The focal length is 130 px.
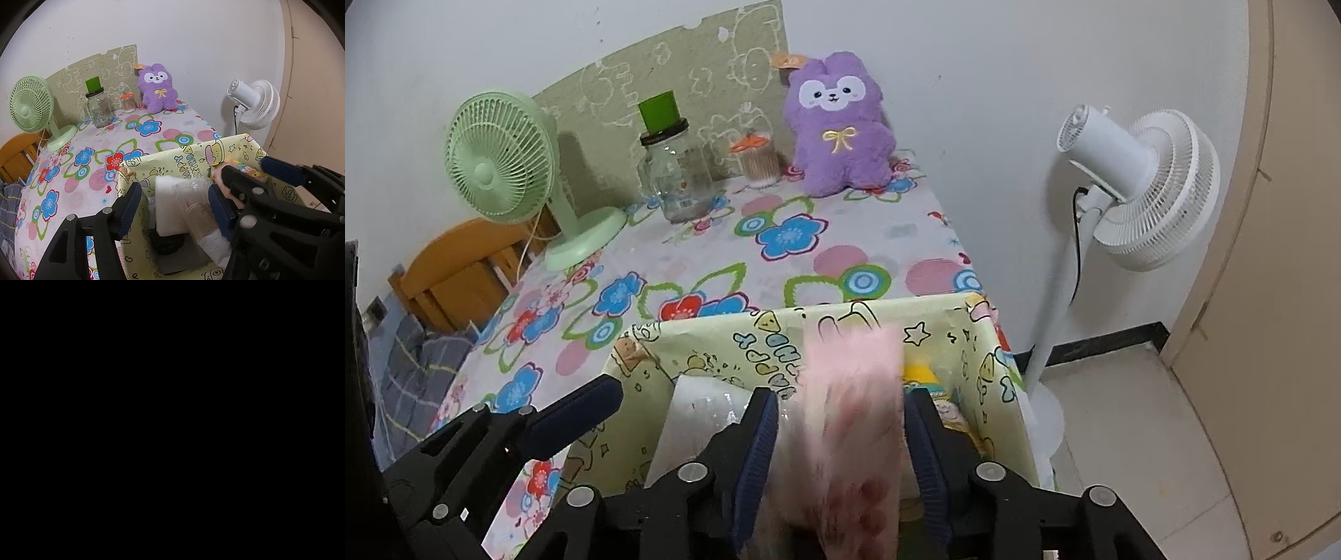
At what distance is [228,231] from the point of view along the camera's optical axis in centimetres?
5.9

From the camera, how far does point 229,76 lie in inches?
24.23

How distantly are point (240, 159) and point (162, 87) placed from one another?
1.237 feet

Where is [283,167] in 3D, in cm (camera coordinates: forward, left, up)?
(9.2, -10.2, -1.6)

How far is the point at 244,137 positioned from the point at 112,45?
569mm

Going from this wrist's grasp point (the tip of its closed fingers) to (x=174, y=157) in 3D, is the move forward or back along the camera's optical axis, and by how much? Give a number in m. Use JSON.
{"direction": "forward", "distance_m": 0.038}

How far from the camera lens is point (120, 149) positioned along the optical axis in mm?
333

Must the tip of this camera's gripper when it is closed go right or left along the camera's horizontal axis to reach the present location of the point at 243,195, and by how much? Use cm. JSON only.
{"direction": "right", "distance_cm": 4.5}

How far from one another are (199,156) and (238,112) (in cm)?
54.1

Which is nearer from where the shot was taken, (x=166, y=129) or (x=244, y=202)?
(x=244, y=202)

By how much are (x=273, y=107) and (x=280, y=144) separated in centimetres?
67.2

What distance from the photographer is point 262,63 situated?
1.944ft

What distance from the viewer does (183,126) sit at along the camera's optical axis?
394mm

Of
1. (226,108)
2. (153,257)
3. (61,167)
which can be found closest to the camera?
(153,257)

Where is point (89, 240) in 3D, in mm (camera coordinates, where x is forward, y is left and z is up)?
(155, 148, -158)

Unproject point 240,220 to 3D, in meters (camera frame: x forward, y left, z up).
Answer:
(0.046, -0.029, -0.030)

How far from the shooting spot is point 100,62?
1.292 ft

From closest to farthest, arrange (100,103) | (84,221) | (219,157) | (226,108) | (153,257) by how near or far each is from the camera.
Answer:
(84,221) → (153,257) → (219,157) → (100,103) → (226,108)

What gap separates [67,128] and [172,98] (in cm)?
47.1

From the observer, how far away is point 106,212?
0.228 feet

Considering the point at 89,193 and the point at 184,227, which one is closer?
the point at 184,227

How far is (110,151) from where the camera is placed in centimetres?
33.1

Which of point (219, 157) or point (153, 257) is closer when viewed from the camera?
point (153, 257)

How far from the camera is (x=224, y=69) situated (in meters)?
0.58

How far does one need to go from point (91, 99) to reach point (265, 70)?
1.03 meters

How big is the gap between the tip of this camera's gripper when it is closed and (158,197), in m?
0.03

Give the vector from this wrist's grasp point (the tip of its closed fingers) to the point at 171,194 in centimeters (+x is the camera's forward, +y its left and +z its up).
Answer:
(0.7, 0.3, -1.2)
